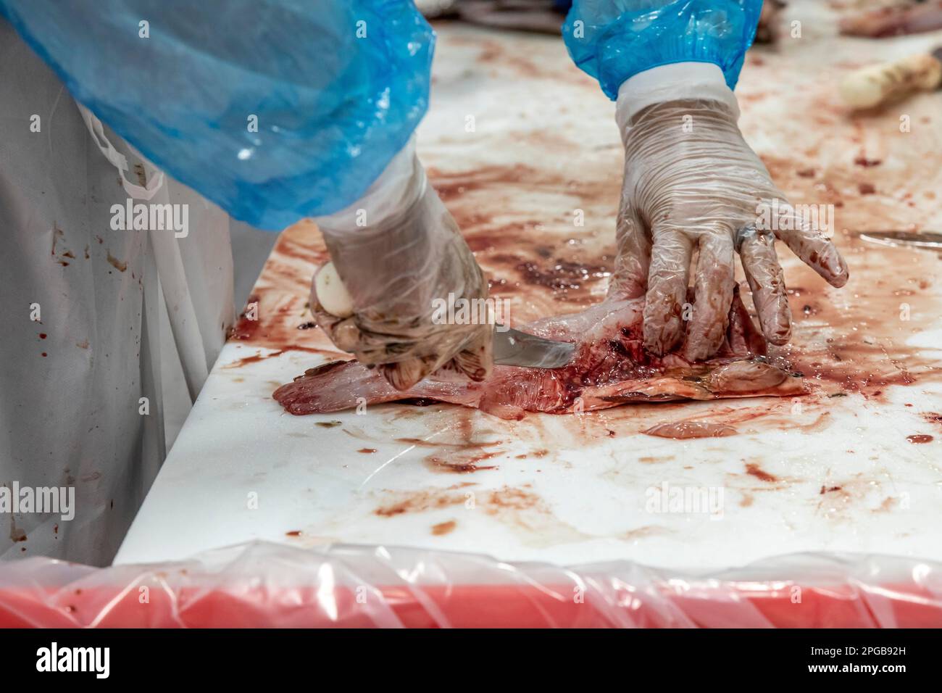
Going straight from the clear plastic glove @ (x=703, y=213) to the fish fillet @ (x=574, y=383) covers 15.1 centimeters.
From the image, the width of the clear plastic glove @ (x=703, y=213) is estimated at 11.9 centimeters.
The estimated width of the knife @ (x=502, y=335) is 2.5 centimeters.
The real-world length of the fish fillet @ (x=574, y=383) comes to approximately 35.7 centimeters.
